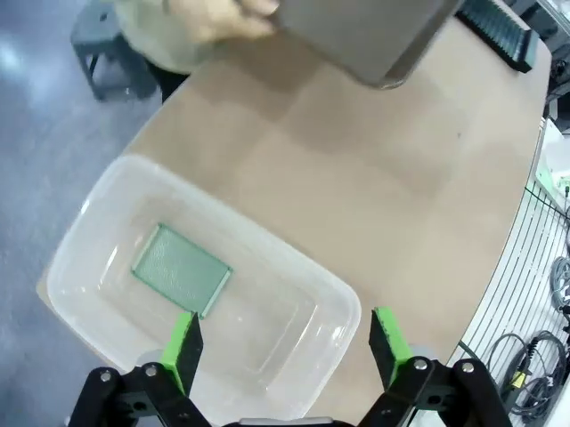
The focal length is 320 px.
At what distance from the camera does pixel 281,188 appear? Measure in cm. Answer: 44.4 cm
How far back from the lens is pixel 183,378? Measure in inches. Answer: 4.2 in
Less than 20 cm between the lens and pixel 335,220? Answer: no
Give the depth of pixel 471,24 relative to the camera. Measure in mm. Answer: 540 mm
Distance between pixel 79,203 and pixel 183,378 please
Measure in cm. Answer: 137.5 cm
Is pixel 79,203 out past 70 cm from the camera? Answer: yes
